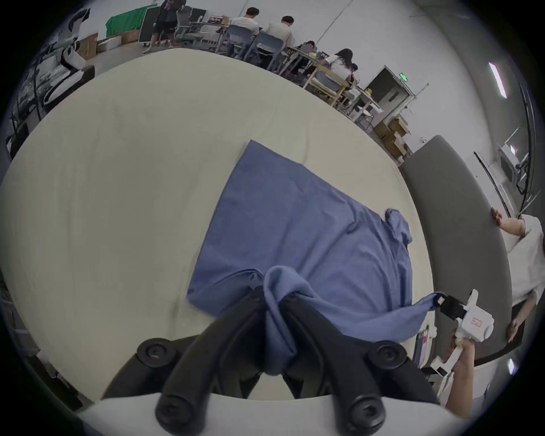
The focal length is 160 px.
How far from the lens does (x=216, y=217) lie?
230mm

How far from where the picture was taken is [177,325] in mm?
149

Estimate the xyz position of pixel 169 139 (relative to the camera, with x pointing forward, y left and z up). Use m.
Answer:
(0.251, 0.204, 0.156)

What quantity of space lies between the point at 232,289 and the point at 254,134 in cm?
33.8

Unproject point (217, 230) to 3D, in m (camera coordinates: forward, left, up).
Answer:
(0.223, 0.079, -0.017)

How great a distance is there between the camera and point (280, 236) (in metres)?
0.261

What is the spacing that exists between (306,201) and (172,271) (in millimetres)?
264

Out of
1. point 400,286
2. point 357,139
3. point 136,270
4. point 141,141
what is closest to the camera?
point 136,270

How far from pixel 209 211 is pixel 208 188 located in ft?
0.140

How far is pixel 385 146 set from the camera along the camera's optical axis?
3.969 meters

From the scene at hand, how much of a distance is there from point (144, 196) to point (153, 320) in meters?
0.176

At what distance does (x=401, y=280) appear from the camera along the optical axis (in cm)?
35.9

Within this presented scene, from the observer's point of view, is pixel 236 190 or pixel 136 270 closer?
pixel 136 270

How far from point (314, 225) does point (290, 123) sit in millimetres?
360

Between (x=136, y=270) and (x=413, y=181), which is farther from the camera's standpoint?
(x=413, y=181)

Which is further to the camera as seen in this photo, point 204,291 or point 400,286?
point 400,286

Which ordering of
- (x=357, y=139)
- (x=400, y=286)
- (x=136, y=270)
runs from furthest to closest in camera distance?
(x=357, y=139) > (x=400, y=286) > (x=136, y=270)

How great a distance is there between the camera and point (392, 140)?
12.115ft

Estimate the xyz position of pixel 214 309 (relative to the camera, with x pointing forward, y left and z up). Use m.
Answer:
(0.177, 0.075, -0.117)

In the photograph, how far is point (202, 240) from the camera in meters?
0.209

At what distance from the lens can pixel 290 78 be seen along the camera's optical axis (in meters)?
2.733

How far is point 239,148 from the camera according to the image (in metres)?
0.315

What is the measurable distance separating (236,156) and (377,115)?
7.084 meters
